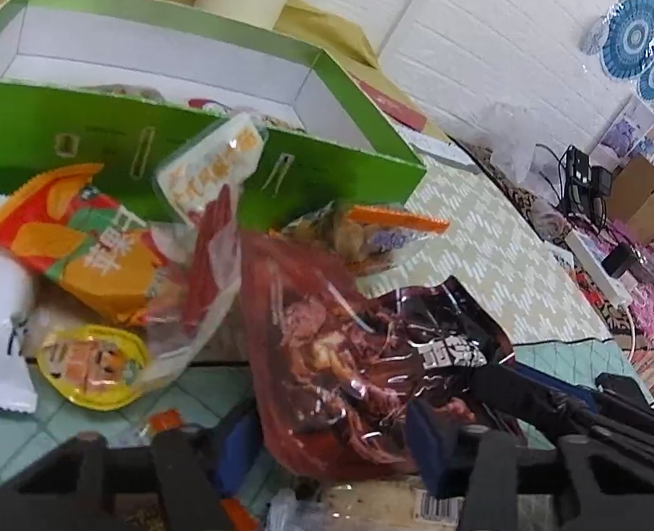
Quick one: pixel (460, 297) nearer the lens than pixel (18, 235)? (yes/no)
No.

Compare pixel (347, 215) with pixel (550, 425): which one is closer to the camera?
Pixel (550, 425).

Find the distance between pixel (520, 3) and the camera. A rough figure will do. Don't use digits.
Eighty-four centimetres.

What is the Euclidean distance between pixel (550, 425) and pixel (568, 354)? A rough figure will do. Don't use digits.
Twenty-two centimetres.

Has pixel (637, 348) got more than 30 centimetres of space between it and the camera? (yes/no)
Yes.

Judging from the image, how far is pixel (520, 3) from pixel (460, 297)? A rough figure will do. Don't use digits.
Ninety-three centimetres.

